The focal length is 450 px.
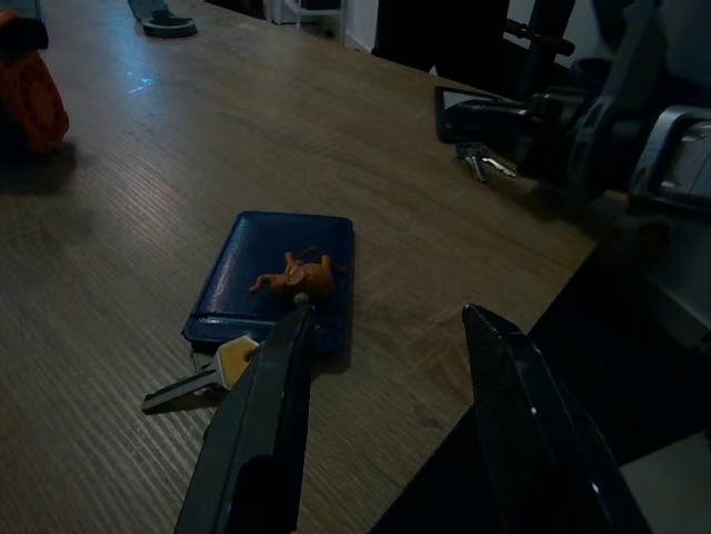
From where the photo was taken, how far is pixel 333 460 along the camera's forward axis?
0.546 ft

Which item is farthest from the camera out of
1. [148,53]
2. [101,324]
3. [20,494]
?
[148,53]

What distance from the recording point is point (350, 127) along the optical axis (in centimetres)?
39.5

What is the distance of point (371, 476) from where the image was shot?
0.16 metres

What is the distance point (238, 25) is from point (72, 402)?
0.62 m

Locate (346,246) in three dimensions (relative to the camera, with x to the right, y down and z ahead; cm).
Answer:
(-0.6, -1.3, 25.1)

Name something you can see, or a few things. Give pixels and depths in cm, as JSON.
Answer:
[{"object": "small orange charm", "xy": [294, 275], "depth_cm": 21.2}]

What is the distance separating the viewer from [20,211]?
27.1 cm

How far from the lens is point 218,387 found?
0.609 feet

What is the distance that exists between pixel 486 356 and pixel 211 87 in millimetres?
442

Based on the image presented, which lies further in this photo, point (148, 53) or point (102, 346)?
point (148, 53)

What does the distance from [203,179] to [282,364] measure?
0.26 meters

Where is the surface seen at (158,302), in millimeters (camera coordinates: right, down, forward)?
(-99, 16, 222)

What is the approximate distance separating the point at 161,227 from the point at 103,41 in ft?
1.35

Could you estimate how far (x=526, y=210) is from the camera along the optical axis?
310mm

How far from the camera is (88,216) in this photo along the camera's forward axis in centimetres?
27.2

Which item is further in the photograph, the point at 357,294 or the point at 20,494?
the point at 357,294

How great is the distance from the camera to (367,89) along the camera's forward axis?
1.554ft
